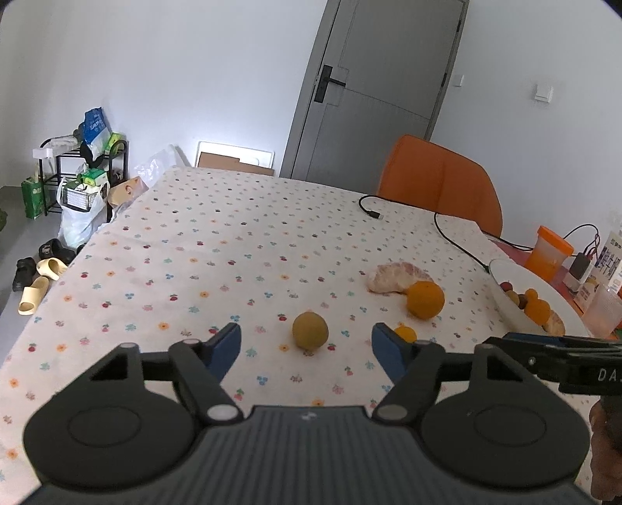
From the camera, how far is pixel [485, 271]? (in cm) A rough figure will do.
42 centimetres
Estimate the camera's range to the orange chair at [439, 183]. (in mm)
806 millimetres
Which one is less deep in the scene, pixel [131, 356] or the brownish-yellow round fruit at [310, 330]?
pixel [131, 356]
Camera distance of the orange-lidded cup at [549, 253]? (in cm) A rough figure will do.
45 centimetres
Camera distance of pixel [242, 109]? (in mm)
1461 millimetres
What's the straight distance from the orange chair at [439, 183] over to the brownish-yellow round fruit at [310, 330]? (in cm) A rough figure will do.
78 centimetres
